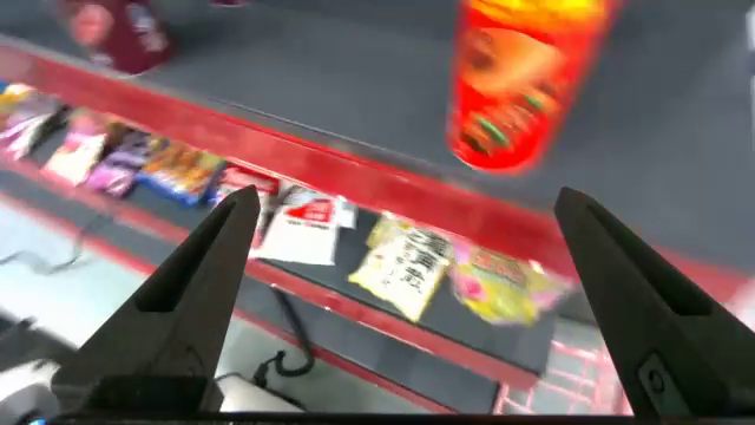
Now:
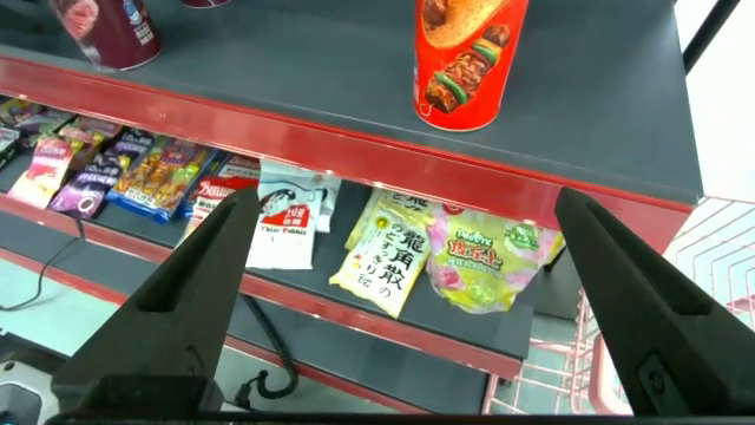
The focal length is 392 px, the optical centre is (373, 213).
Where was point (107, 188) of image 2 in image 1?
[136, 168]
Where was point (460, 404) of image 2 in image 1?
[473, 401]
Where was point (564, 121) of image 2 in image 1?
[614, 165]
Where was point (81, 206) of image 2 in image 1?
[113, 184]
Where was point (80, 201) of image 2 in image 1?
[112, 179]
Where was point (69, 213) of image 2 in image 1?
[100, 190]
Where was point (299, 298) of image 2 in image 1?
[316, 292]
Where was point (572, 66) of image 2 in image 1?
[629, 95]
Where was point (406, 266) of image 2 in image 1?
[427, 269]
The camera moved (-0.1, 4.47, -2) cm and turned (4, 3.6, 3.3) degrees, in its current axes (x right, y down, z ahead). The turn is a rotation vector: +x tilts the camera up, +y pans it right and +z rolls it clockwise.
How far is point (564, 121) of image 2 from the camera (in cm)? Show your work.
In image 1: (614, 165)
Lens distortion: small
Without the rotation = (614, 165) rotated by (-4, -3.6, -3.3) degrees = (578, 181)
Disparity in y = 181 − 121 = 60 px
Pixels from centre = 181 − 213 = -32 px
Depth = (focal length × move down − pixels from centre × move ahead) / disparity = (392 × 4.47 − (-32) × (-2)) / 60 = (1752.24 − 64) / 60 = 1688.24 / 60 = 28.1 cm
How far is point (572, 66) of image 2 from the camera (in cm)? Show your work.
In image 1: (629, 95)
Lens distortion: small
Without the rotation = (629, 95) rotated by (-4, -3.6, -3.3) degrees = (585, 115)
Disparity in y = 115 − 66 = 49 px
Pixels from centre = 115 − 213 = -98 px
Depth = (focal length × move down − pixels from centre × move ahead) / disparity = (392 × 4.47 − (-98) × (-2)) / 49 = (1752.24 − 196) / 49 = 1556.24 / 49 = 31.8 cm
